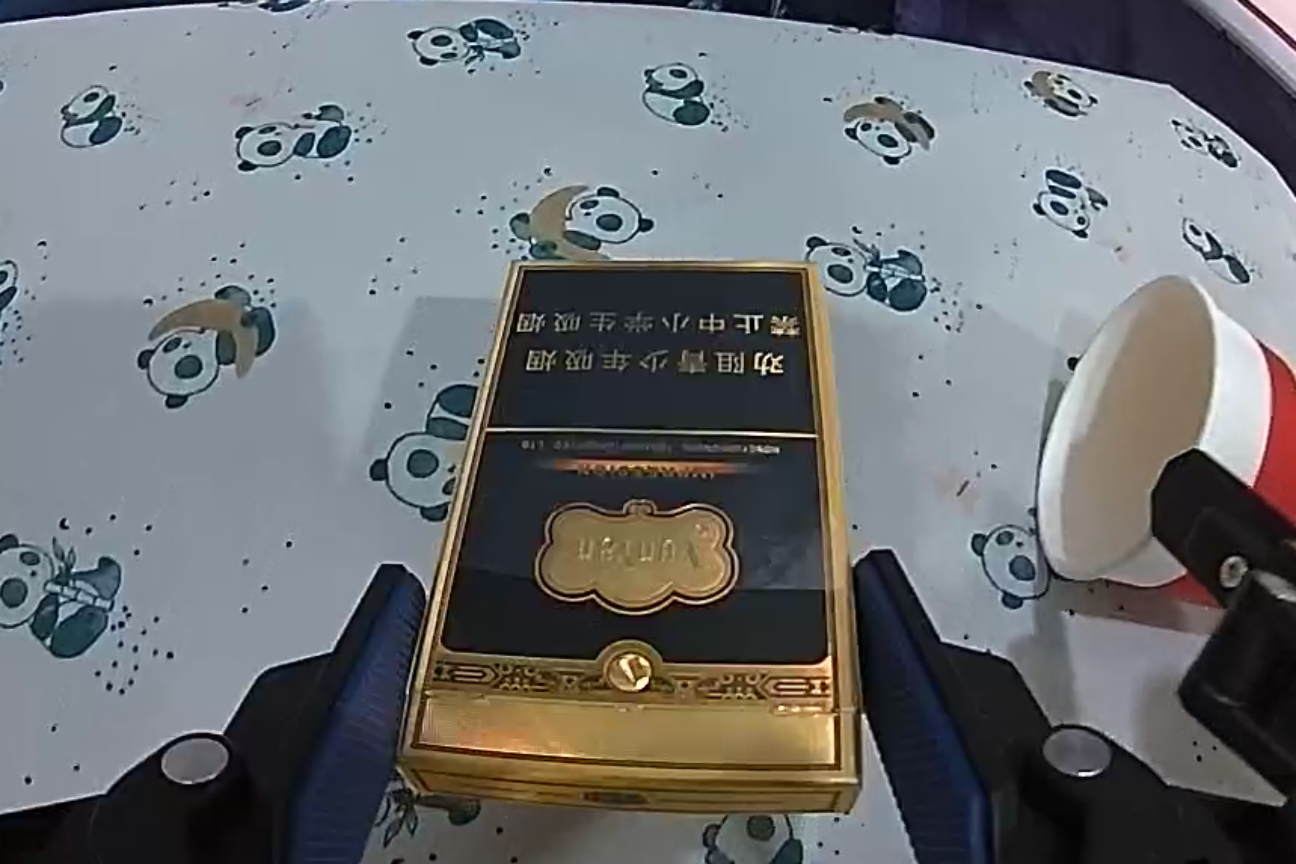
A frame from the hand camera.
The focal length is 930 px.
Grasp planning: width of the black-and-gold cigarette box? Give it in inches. About 2.1 inches across.
